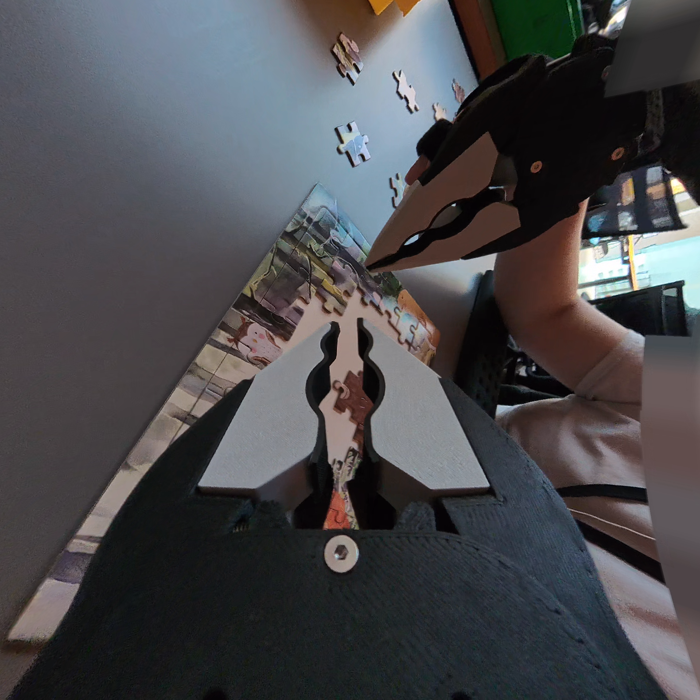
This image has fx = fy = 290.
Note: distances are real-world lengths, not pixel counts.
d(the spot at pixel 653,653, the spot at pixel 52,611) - 17.8 in.
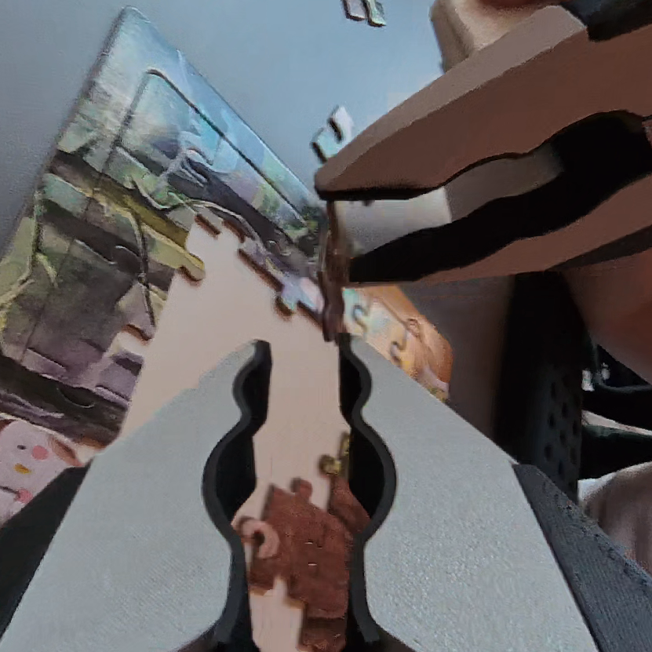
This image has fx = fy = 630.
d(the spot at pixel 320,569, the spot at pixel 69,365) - 4.7 in.
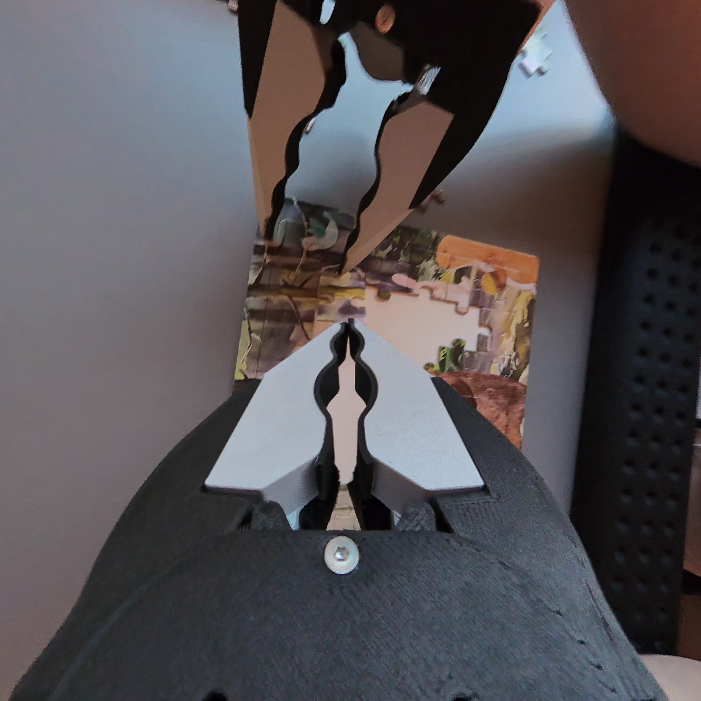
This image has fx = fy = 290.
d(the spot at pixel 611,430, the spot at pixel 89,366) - 14.2 in.
